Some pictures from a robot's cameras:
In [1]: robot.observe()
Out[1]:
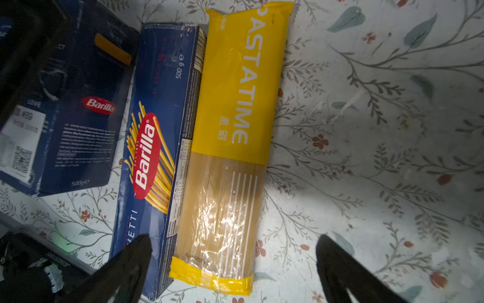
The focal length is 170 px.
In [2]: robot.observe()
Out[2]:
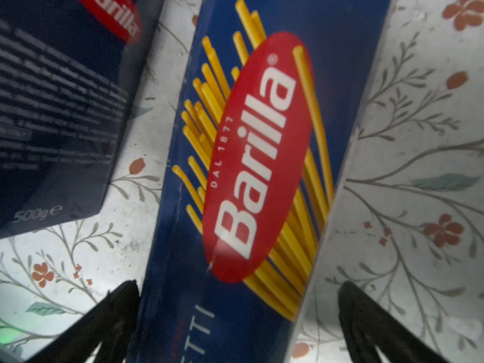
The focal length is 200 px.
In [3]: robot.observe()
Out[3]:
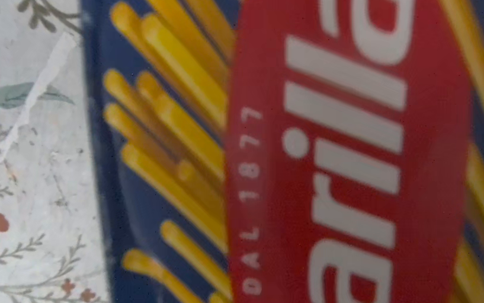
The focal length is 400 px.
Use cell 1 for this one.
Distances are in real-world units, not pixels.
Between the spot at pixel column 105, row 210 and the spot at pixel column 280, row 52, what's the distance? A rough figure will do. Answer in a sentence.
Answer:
In the real scene, the spot at pixel column 105, row 210 and the spot at pixel column 280, row 52 are separated by 288 millimeters, point to point.
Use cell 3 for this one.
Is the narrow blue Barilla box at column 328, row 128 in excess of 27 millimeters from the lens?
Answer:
Yes.
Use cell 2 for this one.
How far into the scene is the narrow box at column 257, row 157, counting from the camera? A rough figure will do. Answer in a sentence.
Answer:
From the lens, the narrow box at column 257, row 157 is about 71 millimeters away.
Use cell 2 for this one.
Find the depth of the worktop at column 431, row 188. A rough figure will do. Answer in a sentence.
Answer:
Looking through the camera, the worktop at column 431, row 188 is about 99 millimeters away.
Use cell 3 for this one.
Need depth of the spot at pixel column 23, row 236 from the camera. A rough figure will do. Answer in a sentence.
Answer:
Seen from the camera, the spot at pixel column 23, row 236 lies at a depth of 136 millimeters.
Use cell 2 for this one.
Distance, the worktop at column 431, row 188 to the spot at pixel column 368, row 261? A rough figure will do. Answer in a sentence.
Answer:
From the worktop at column 431, row 188 to the spot at pixel column 368, row 261 it is 45 millimeters.
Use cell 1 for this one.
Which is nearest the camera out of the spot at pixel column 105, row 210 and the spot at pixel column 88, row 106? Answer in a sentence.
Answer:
Of the spot at pixel column 105, row 210 and the spot at pixel column 88, row 106, the camera is closer to the spot at pixel column 88, row 106.
